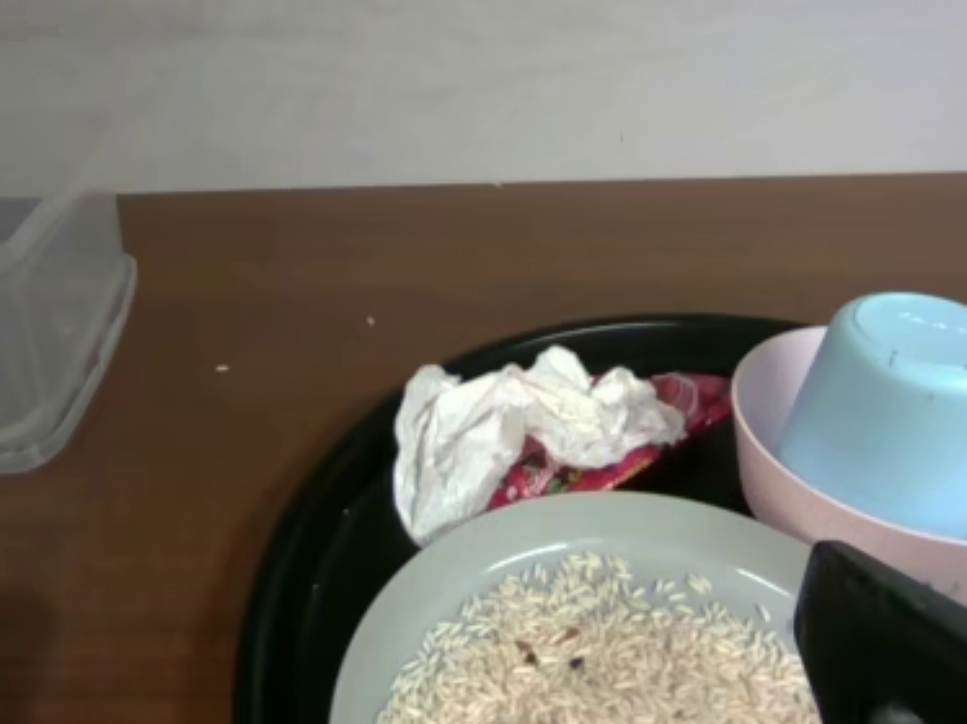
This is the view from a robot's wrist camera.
1. After a horizontal mirror of the image, is the crumpled tissue @ (513, 427) found to the right or left of the pale blue cup @ (901, 409)?
right
2. In a horizontally flipped copy of this photo, which side of the pale blue cup @ (901, 409) would the crumpled tissue @ (513, 427) be on: right or left?
right
